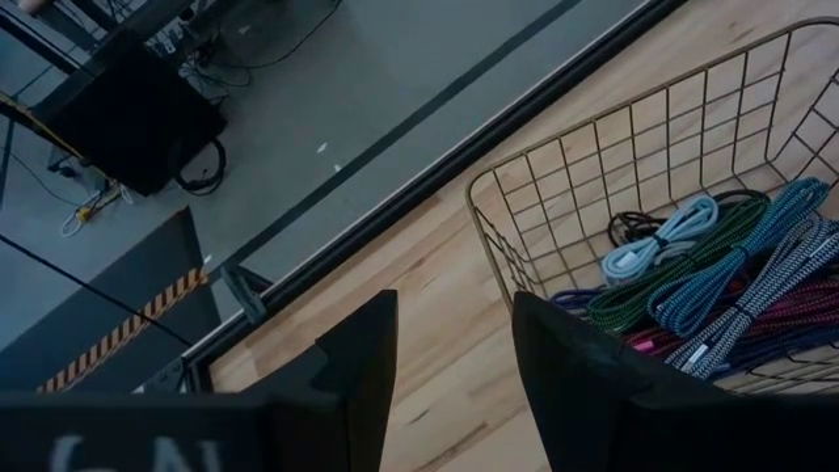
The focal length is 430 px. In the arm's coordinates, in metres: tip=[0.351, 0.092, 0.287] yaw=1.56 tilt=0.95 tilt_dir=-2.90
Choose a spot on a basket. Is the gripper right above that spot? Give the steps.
Basket: pixel (762, 146)
Spot straight below the gripper: (552, 443)
Offset right in the image ≈ 0.229 m
Offset up in the image ≈ 0.239 m
Image right, in the arm's axes = (cos(yaw), sin(yaw)) = (cos(1.56), sin(1.56)) = (0.011, 1.000)
Image up, in the arm's axes = (-sin(yaw), cos(yaw)) = (-1.000, 0.011)
Move = offset right · image right + offset up · image up = 0.229 · (0.011, 1.000) + 0.239 · (-1.000, 0.011) = (-0.236, 0.232) m
Goal = tip + move = (0.351, 0.092) + (-0.236, 0.232) = (0.115, 0.324) m
Distance to move = √((-0.236)² + 0.232²) = 0.331 m
Lined up (within 0.02 m)? 0.331 ≥ 0.02, so no
